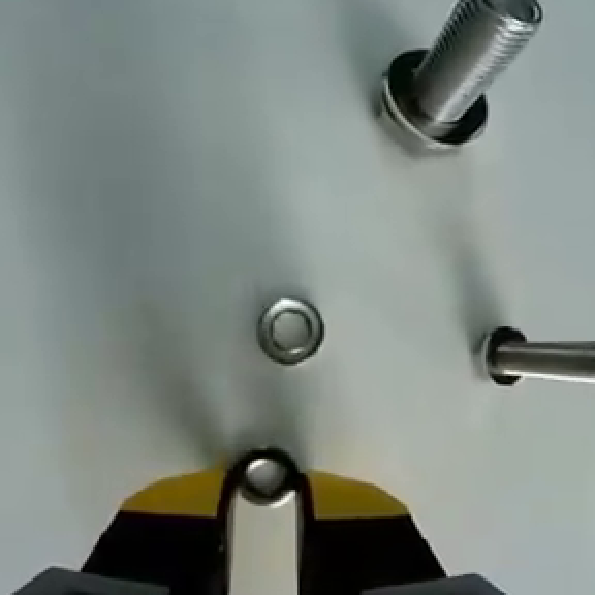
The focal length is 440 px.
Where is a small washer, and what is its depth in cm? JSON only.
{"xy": [288, 325], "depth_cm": 12.7}
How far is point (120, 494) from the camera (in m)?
0.12
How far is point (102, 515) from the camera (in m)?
0.12
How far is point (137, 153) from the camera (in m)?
0.14
